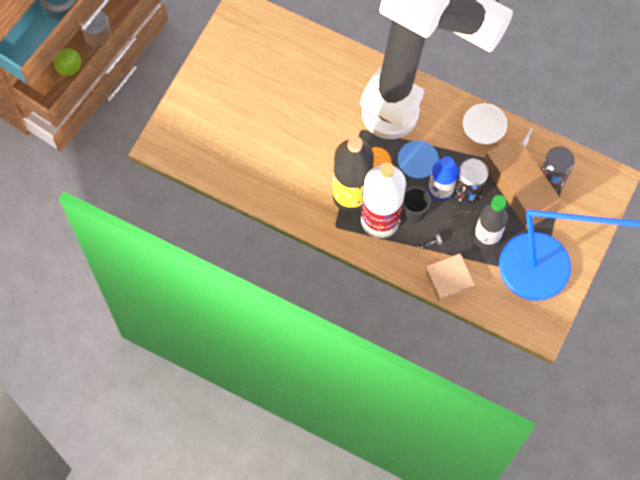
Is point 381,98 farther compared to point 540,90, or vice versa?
point 540,90

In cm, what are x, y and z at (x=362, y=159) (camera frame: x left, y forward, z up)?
(-9.2, 311.4, 17.4)

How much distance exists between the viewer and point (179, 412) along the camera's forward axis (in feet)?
13.429

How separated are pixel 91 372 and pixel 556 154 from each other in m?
1.575

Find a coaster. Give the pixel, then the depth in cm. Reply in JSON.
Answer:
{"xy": [417, 159], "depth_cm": 339.8}

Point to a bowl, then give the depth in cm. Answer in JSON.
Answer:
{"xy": [485, 123], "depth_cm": 343.2}

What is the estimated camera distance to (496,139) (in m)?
3.398

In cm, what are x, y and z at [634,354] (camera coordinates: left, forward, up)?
(-90.8, 415.9, -33.1)

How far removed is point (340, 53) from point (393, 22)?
433 millimetres

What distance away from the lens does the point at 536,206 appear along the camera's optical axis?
10.780 feet

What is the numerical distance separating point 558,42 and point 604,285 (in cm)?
80.0

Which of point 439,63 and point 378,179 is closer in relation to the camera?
point 378,179

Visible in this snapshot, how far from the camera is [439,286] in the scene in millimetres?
3264

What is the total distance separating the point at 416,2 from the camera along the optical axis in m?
2.980

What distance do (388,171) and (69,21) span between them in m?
1.273

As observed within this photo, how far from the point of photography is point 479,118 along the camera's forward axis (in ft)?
11.274

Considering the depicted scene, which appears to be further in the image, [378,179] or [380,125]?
[380,125]

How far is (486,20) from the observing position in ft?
10.380

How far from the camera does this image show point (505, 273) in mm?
3291
